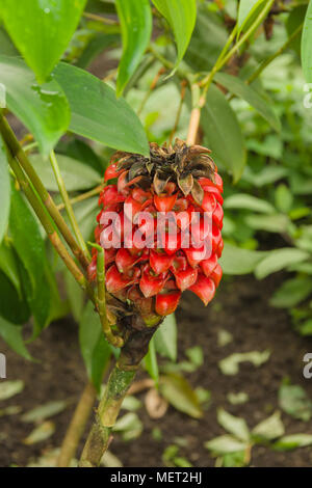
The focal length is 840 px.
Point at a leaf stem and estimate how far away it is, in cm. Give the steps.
Pixel: (47, 223)
Edges: (7, 151), (91, 294)
Apparent span = √((91 - 7)² + (294 - 151)²) = 166 px
Real span ≈ 12.3 cm
Depth = focal length · real span / apparent span = 840 · 12.3 / 166 = 62.2 cm
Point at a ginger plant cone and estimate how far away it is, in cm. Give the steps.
Pixel: (152, 254)
Edges: (96, 463), (183, 142)
Apparent span = √((183 - 96)² + (463 - 142)²) = 333 px
Real span ≈ 25.0 cm
Depth = focal length · real span / apparent span = 840 · 25.0 / 333 = 63.1 cm
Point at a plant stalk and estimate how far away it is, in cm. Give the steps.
Pixel: (68, 205)
Edges: (50, 153), (87, 260)
Apparent span = √((87 - 50)² + (260 - 153)²) = 113 px
Real span ≈ 9.1 cm
Depth = focal length · real span / apparent span = 840 · 9.1 / 113 = 67.6 cm
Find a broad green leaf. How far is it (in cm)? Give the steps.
Pixel: (27, 239)
Edges: (13, 187), (33, 292)
Apparent span = √((33 - 13)² + (292 - 187)²) = 107 px
Real span ≈ 9.8 cm
Depth = focal length · real span / apparent span = 840 · 9.8 / 107 = 76.9 cm
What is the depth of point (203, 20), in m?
0.979
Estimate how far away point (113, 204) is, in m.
0.640
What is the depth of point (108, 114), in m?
0.569
